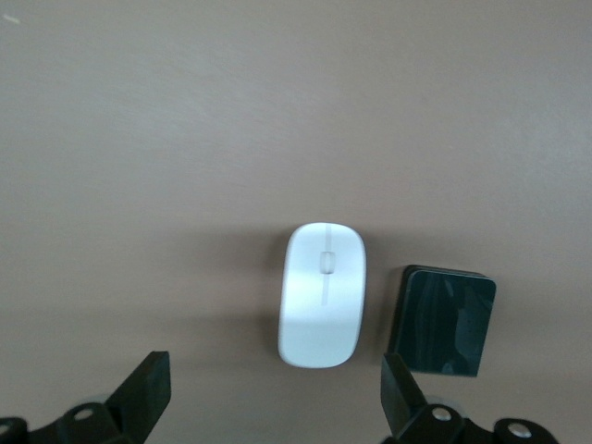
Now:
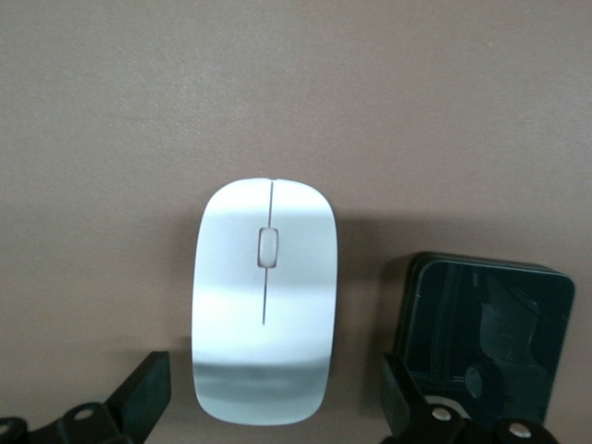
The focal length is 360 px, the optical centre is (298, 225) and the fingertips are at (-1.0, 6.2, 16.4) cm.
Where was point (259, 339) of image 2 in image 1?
[320, 314]
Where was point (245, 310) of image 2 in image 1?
[313, 296]
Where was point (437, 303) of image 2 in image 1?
[420, 294]
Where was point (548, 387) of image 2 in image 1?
[479, 356]
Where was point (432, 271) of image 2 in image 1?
[417, 276]
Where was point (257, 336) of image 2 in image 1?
[319, 312]
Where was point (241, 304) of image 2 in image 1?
[311, 294]
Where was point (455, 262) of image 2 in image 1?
[431, 271]
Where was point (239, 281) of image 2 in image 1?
[310, 280]
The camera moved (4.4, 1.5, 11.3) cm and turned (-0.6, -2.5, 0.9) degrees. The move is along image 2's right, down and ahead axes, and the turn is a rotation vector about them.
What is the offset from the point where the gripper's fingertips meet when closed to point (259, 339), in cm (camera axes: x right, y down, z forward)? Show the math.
Same point in image 1: (320, 314)
Lens distortion: small
Without the rotation = (320, 314) rotated by (0.6, 2.5, -0.9) degrees = (337, 310)
Parallax in x = 337 − 259 = 78 px
Pixels from centre = 337 − 298 = 39 px
Depth = (focal length × move right − pixels from centre × move ahead) / parallax = (360 × 4.4 − 39 × 11.3) / 78 = (1584 − 440.7) / 78 = 1143.3 / 78 = 14.7 cm
Right of the camera = (x − centre x) × depth / focal length = (259 − 298) × 14.7 / 360 = -1.6 cm
Down from the camera = (y − centre y) × depth / focal length = (339 − 225) × 14.7 / 360 = 4.7 cm
Offset = (right, down, depth) − fingertips = (-1.6, 4.7, 14.7) − (-1.0, 6.2, 16.4) = (-0.6, -1.5, -1.7) cm
Would the fingertips close on that exact spot? maybe
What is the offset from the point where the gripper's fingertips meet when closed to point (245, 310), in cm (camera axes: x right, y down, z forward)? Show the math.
Same point in image 1: (313, 296)
Lens distortion: small
Without the rotation = (313, 296) rotated by (0.6, 2.5, -0.9) degrees = (330, 292)
Parallax in x = 330 − 245 = 85 px
Pixels from centre = 330 − 298 = 32 px
Depth = (focal length × move right − pixels from centre × move ahead) / parallax = (360 × 4.4 − 32 × 11.3) / 85 = (1584 − 361.6) / 85 = 1222.4 / 85 = 14.4 cm
Right of the camera = (x − centre x) × depth / focal length = (245 − 298) × 14.4 / 360 = -2.1 cm
Down from the camera = (y − centre y) × depth / focal length = (310 − 225) × 14.4 / 360 = 3.4 cm
Offset = (right, down, depth) − fingertips = (-2.1, 3.4, 14.4) − (-1.0, 6.2, 16.4) = (-1.1, -2.8, -2.0) cm
Would the fingertips close on that exact spot? no
